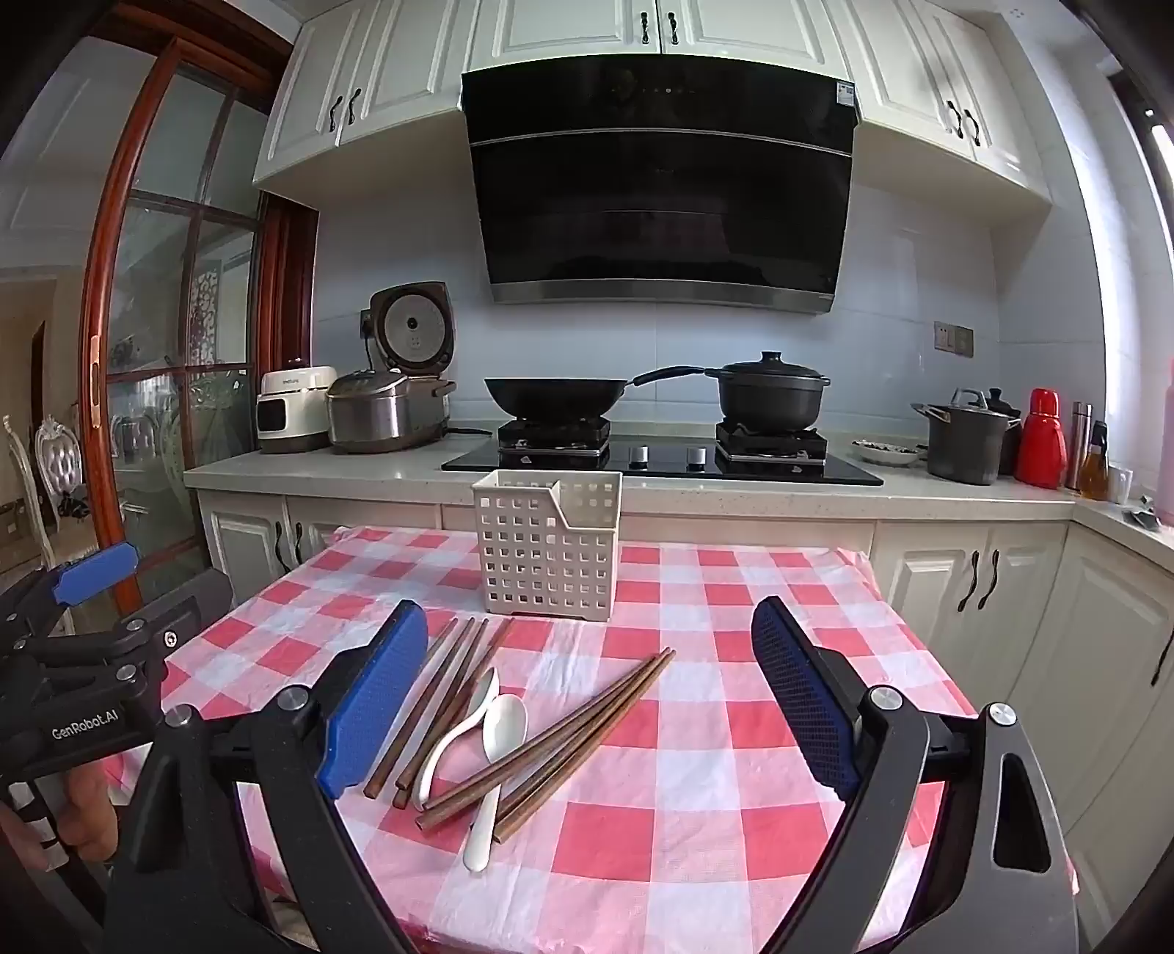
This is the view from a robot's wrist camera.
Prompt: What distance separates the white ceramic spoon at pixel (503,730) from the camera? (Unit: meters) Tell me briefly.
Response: Close to 0.298 m.

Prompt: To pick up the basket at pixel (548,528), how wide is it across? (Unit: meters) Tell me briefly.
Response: 0.145 m wide.

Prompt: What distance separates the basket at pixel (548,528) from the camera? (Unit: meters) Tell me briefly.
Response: About 0.454 m from the camera.

